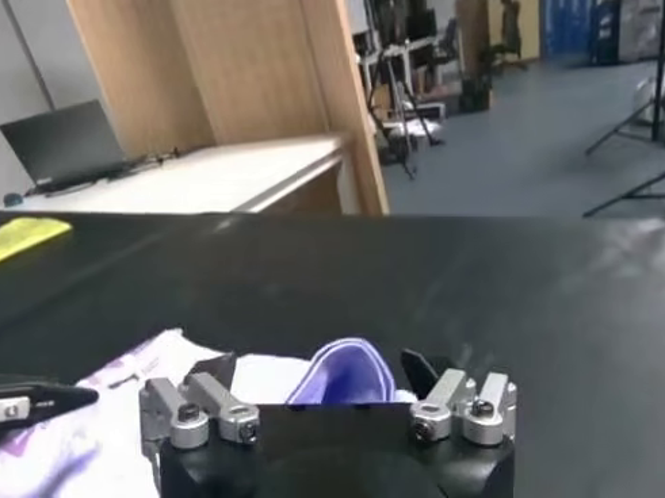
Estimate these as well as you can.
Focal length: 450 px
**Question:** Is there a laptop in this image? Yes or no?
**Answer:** yes

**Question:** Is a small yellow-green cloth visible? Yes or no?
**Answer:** yes

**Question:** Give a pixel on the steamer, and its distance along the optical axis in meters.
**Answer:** no steamer in view

